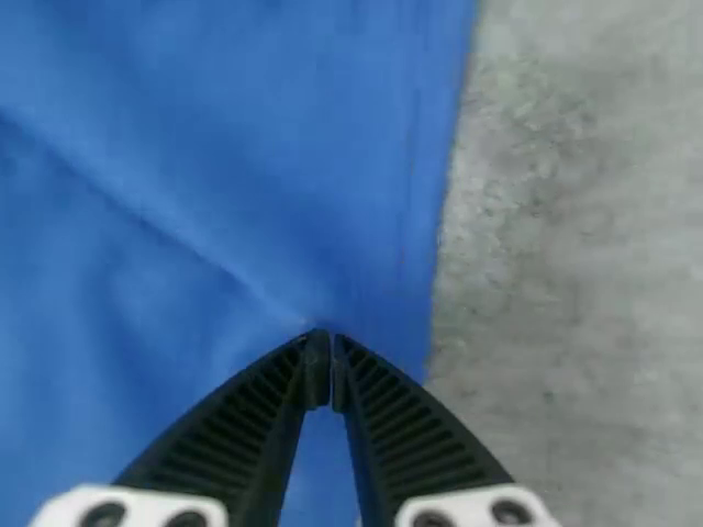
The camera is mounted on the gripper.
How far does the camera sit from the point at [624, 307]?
16.9 centimeters.
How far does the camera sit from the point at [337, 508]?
14.7 centimeters.
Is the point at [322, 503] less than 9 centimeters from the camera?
No.
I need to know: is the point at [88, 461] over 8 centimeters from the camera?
Yes.
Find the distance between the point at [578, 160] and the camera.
16.1 centimeters.
